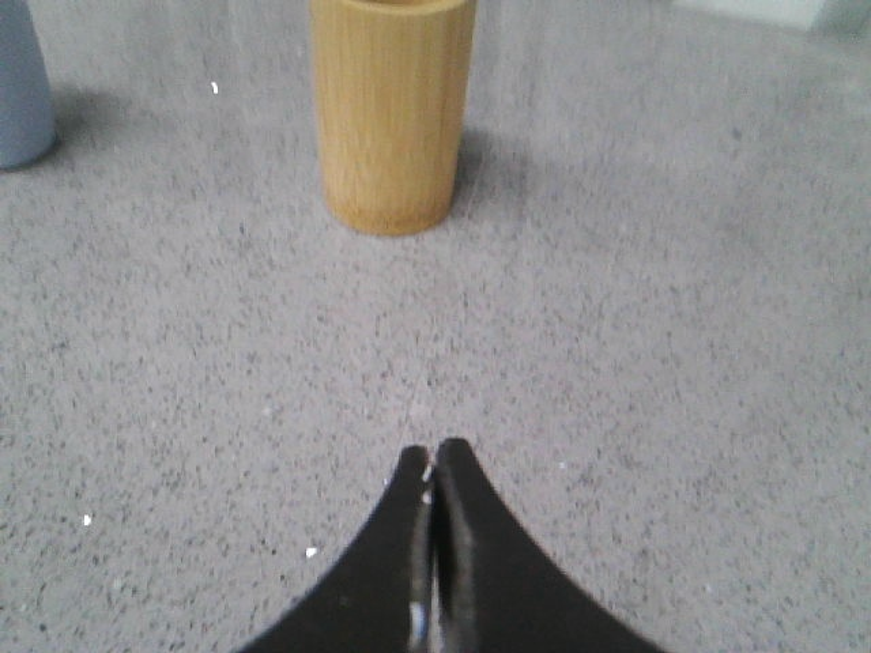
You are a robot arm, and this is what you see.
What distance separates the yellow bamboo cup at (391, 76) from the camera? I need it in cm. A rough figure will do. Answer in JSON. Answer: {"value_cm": 31}
